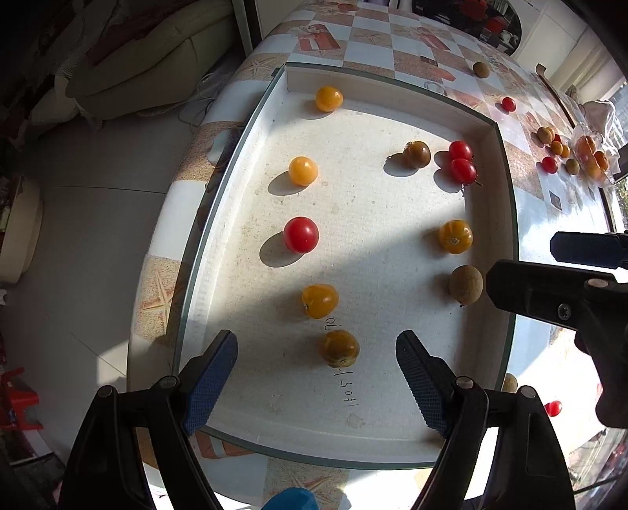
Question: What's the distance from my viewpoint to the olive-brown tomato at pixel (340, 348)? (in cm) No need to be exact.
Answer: 13 cm from the camera.

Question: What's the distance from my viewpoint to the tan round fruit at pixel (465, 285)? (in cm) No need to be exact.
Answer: 14 cm from the camera.

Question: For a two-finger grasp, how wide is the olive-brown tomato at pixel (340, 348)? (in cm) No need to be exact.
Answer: About 2 cm.

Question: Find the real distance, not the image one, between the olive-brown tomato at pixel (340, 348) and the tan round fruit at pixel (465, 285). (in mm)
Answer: About 89 mm.

